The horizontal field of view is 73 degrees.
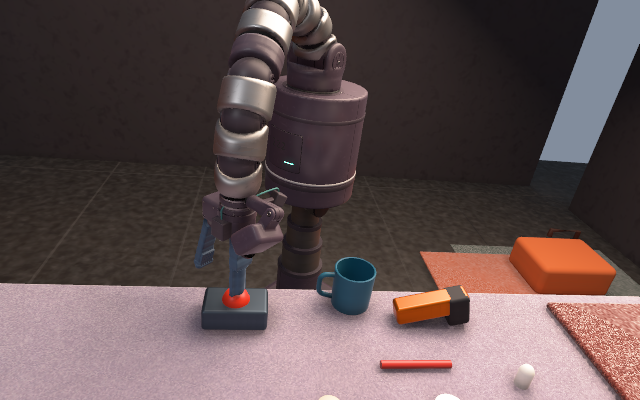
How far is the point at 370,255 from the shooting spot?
8.021ft

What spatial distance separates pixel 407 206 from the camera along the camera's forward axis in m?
3.027

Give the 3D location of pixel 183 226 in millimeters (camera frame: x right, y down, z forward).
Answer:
(-779, 151, 2491)

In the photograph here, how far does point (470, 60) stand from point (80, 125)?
107.61 inches

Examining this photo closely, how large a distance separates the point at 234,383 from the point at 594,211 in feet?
10.047

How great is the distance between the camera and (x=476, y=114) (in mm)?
3252

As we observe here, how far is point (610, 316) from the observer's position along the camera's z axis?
102.1 centimetres

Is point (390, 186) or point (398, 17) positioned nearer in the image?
point (398, 17)

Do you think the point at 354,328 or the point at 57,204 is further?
the point at 57,204

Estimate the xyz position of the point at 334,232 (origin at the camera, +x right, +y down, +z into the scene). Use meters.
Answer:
(0.087, 0.195, 2.617)

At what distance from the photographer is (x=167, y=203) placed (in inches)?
106.18

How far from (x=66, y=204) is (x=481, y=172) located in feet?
9.646

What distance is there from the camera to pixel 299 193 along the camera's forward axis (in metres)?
1.305

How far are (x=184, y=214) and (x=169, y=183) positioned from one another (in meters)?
0.431

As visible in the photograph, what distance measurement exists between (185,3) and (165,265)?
163.3 cm

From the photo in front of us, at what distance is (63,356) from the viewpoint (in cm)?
77.5

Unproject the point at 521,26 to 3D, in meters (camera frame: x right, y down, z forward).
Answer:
(1.375, -1.184, 2.980)

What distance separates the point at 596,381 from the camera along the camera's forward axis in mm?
864

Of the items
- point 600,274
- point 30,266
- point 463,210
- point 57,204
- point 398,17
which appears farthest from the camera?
point 463,210

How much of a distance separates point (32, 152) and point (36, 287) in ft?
8.531

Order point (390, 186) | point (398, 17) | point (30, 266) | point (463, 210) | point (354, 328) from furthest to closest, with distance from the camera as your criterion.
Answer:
point (390, 186)
point (463, 210)
point (398, 17)
point (30, 266)
point (354, 328)

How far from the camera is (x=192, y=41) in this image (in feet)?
9.219

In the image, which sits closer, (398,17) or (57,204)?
(57,204)
